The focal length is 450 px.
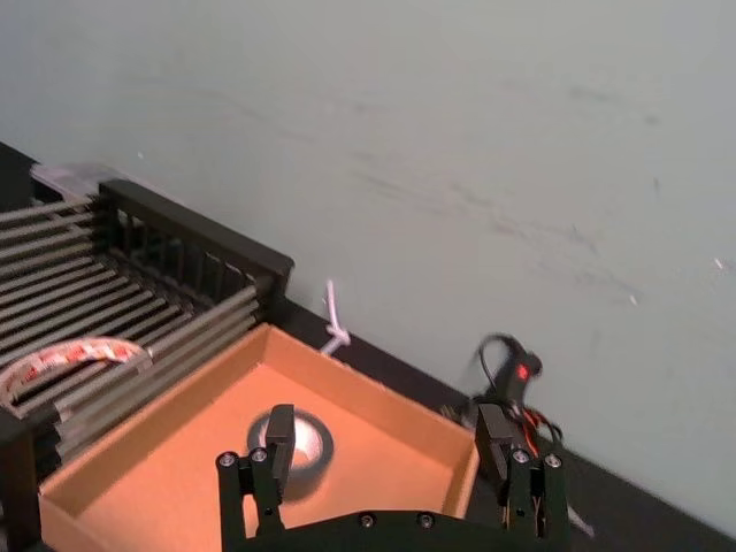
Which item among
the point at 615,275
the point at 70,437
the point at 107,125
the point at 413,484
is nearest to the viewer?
the point at 70,437

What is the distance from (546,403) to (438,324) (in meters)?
0.12

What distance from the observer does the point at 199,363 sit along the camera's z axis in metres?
0.33

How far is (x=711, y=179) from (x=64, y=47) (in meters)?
0.69

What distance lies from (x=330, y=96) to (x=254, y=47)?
0.312 ft

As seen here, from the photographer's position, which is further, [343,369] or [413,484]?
[343,369]

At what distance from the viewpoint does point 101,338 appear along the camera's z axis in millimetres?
338

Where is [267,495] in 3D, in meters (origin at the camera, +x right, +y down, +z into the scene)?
(-0.033, 0.068, 0.144)

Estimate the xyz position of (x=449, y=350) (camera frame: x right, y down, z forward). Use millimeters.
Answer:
(77, 67, 448)

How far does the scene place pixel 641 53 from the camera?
1.017 feet

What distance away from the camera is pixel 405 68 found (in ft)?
1.25

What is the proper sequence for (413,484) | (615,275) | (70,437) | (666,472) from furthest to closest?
1. (666,472)
2. (615,275)
3. (413,484)
4. (70,437)

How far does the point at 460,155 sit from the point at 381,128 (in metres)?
0.08

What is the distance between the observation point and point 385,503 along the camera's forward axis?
314mm

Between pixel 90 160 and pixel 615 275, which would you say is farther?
pixel 90 160

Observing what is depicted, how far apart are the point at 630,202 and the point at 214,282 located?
36.9cm

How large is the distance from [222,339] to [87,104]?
0.42m

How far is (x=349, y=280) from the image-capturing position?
47.2cm

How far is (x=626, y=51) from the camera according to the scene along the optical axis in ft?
1.03

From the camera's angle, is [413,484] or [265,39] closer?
[413,484]

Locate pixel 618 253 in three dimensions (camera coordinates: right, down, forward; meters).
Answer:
(0.195, -0.023, 0.355)

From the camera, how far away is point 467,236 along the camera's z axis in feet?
1.32

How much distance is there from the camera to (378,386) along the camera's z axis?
1.189 feet
